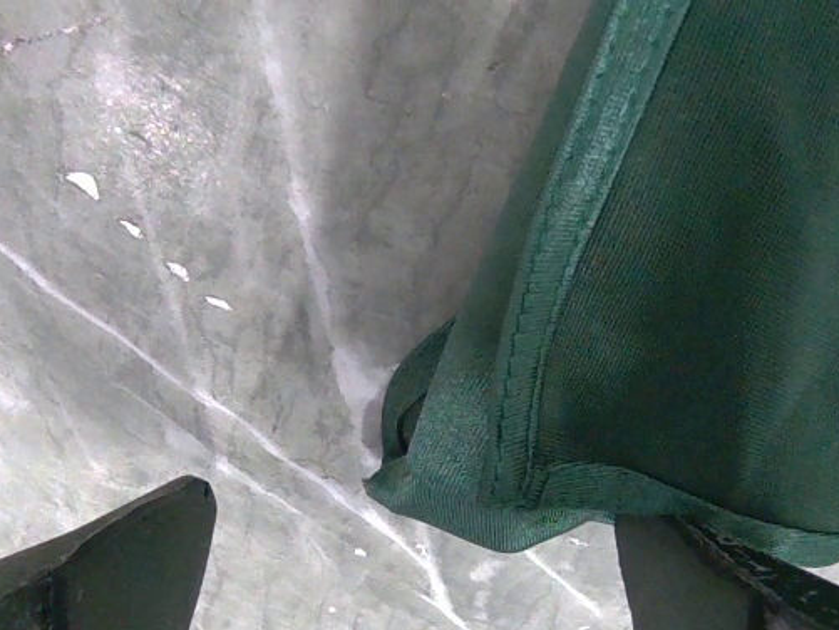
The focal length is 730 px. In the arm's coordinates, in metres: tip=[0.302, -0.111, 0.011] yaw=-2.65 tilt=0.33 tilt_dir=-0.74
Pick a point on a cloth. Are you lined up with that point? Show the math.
Cloth: at (824, 227)
Going straight down, the gripper lands at: (415, 473)
Offset right in the picture ≈ 0.059 m
Offset up in the picture ≈ 0.065 m
Picture right, in the arm's axes = (cos(yaw), sin(yaw)) = (cos(-2.65), sin(-2.65)) = (-0.882, -0.472)
Picture up, in the arm's axes = (-sin(yaw), cos(yaw)) = (0.472, -0.882)
Move = offset right · picture right + offset up · picture up = 0.059 · (-0.882, -0.472) + 0.065 · (0.472, -0.882) = (-0.021, -0.085) m
Goal = tip + move = (0.302, -0.111) + (-0.021, -0.085) = (0.281, -0.196) m
Length of the move = √((-0.021)² + (-0.085)²) = 0.088 m
Lined up (within 0.02 m)? 0.088 ≥ 0.02, so no
